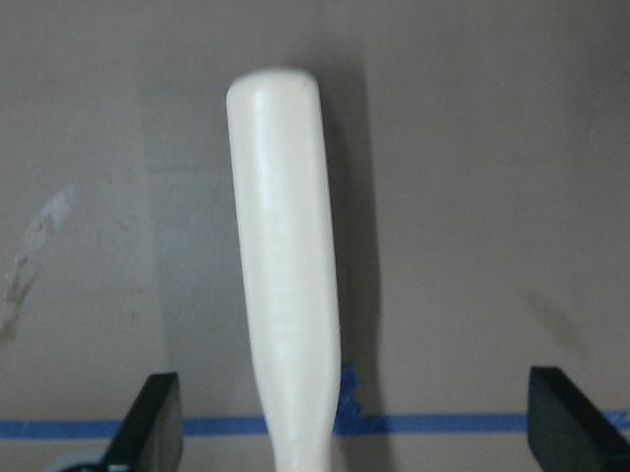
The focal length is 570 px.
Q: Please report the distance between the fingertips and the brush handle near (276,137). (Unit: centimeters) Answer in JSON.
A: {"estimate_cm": 11.0}
